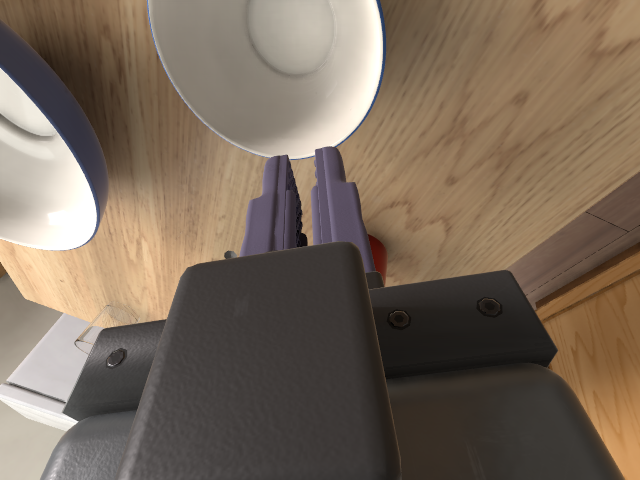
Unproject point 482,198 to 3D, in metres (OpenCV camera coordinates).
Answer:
(0.156, -0.040, 0.327)

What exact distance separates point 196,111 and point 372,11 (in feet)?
0.451

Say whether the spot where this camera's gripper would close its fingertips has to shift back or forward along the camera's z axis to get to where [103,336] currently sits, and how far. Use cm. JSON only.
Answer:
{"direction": "back", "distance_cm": 7.7}

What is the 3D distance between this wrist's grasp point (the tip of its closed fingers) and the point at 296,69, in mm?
159

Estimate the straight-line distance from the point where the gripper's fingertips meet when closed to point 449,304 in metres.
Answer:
0.101

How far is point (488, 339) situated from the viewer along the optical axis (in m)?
0.063

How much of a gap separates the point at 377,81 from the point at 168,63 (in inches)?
5.58

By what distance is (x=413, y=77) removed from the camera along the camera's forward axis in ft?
0.867

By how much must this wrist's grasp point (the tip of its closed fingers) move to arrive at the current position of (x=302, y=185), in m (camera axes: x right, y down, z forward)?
(-0.013, -0.030, 0.210)

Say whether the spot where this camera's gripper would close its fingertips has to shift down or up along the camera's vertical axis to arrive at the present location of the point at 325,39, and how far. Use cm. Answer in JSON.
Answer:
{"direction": "up", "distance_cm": 12.0}

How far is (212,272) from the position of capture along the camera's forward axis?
56mm

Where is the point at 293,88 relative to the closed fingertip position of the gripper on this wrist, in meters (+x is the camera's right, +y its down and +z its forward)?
(-0.016, -0.094, 0.120)

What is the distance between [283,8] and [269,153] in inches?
3.99

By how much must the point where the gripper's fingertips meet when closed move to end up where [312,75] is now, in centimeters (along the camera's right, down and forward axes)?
(0.0, -10.1, 11.3)

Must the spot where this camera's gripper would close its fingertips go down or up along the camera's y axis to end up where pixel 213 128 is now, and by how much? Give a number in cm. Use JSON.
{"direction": "up", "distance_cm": 5.6}

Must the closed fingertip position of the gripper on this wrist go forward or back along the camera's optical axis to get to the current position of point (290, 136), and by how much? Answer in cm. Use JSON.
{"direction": "forward", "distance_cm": 11.6}

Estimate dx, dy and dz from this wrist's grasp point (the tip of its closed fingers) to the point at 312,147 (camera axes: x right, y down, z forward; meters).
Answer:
(0.000, -0.042, 0.102)

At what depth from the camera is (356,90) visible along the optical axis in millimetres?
242

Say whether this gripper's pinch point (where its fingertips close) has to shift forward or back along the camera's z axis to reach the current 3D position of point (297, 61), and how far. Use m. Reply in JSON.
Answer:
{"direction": "forward", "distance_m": 0.112}

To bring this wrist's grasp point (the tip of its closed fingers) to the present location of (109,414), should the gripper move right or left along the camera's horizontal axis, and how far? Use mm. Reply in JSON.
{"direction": "left", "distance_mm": 36}
